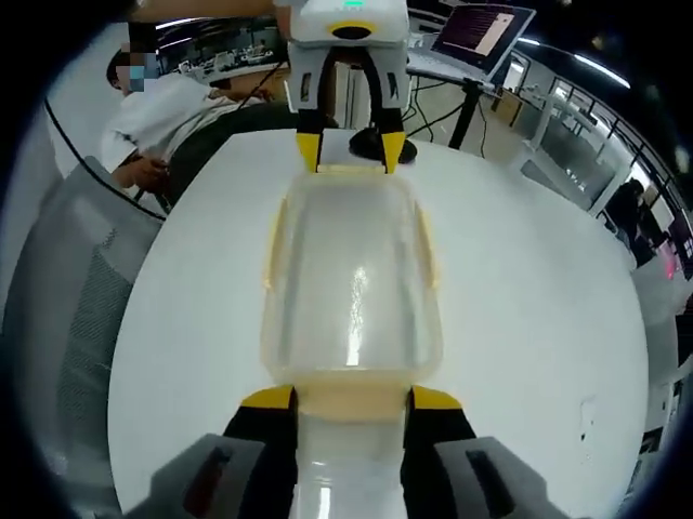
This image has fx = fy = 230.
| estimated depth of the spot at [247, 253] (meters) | 0.212 |
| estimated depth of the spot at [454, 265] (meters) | 0.218 |
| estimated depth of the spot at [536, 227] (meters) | 0.265 |
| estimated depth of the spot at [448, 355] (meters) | 0.173 |
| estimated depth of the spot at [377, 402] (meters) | 0.102 |
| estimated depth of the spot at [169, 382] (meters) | 0.143 |
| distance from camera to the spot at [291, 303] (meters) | 0.189 |
